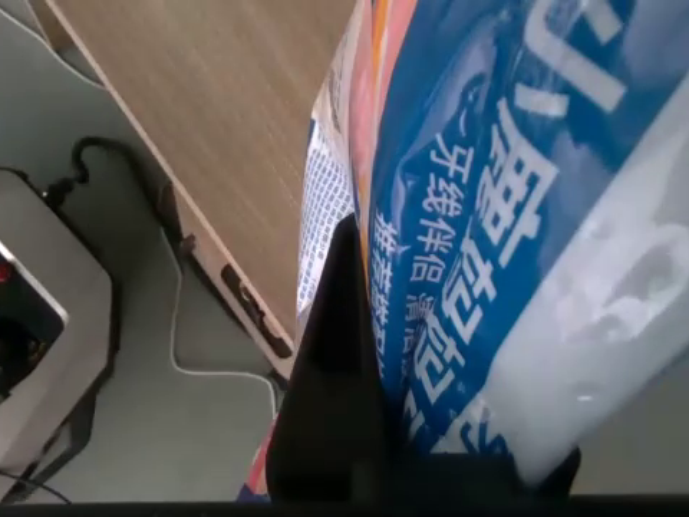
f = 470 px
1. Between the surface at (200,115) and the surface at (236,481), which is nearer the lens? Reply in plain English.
Weighing the surface at (236,481) against the surface at (200,115) for camera distance, the nearer is the surface at (200,115).
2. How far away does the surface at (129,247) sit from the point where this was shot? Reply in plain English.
The scene depth at the surface at (129,247) is 98.2 centimetres.
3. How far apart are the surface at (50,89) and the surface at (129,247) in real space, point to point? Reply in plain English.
The surface at (129,247) lies at a distance from the surface at (50,89) of about 37.2 centimetres.
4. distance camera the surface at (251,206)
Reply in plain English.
The camera sees the surface at (251,206) at a depth of 35.5 centimetres.
